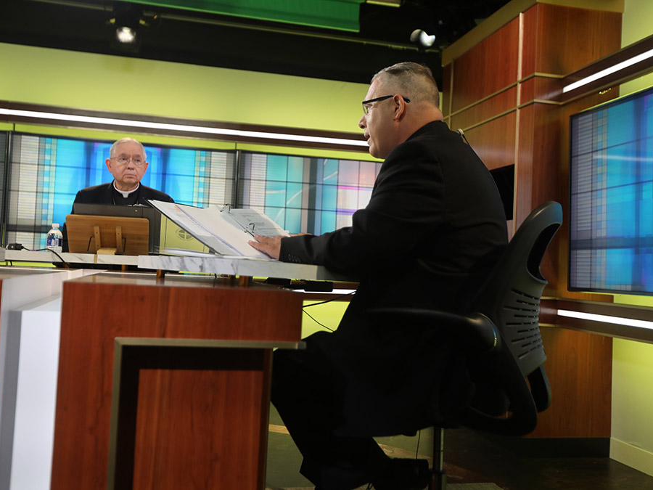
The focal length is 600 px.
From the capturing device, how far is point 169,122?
4.86m

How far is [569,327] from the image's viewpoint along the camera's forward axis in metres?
3.34

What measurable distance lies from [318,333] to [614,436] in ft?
9.02

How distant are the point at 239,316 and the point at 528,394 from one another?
0.73 metres

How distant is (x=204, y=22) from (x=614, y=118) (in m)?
3.52

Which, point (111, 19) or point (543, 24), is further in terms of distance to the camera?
point (111, 19)

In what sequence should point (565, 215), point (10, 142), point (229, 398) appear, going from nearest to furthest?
point (229, 398) < point (565, 215) < point (10, 142)

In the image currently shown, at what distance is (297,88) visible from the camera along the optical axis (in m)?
5.44

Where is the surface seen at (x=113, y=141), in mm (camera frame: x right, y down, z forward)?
(-1755, -849, 4893)

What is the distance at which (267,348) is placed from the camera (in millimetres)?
1469

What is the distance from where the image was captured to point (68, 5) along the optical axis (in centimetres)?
497

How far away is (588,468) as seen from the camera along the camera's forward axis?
3.31m

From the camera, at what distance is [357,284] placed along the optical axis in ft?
15.2

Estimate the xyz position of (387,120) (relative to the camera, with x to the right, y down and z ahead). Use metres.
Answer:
(0.20, -0.41, 1.95)

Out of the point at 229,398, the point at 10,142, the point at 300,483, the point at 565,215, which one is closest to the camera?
the point at 229,398

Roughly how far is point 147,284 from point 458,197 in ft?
2.71

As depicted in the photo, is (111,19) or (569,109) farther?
(111,19)

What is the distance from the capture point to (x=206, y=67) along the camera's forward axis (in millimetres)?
5246

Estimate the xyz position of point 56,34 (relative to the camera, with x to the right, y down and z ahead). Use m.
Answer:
(-2.25, -1.75, 4.94)

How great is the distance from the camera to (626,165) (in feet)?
9.85

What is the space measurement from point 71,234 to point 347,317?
2.11 meters

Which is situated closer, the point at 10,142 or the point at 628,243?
the point at 628,243

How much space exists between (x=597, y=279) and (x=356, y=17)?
2.76 metres
